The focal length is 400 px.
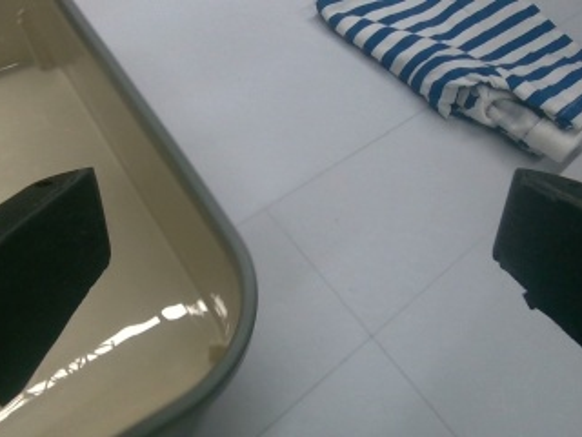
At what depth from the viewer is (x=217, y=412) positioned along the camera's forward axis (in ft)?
0.59

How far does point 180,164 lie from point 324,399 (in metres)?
0.13

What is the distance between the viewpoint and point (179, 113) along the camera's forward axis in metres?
0.26

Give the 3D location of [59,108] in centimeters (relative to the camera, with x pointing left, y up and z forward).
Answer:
(14.9, 7.1, 24.6)

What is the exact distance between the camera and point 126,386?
0.18m

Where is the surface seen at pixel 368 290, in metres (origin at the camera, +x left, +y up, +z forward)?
(-0.042, -0.039, 0.218)

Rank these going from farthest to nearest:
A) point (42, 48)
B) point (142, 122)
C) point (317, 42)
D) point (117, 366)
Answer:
point (317, 42), point (42, 48), point (117, 366), point (142, 122)

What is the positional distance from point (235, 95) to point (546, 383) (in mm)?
250

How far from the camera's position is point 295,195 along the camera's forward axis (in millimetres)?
241

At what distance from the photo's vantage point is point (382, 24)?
1.025ft

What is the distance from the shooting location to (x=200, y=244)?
0.514 feet

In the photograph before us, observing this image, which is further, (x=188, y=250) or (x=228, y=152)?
(x=228, y=152)

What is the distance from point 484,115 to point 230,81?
6.98 inches

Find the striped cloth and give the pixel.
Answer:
(488, 59)

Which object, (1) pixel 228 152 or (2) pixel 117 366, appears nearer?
(2) pixel 117 366

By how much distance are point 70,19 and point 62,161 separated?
87 millimetres

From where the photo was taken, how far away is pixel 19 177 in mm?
220

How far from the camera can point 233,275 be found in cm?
13.4
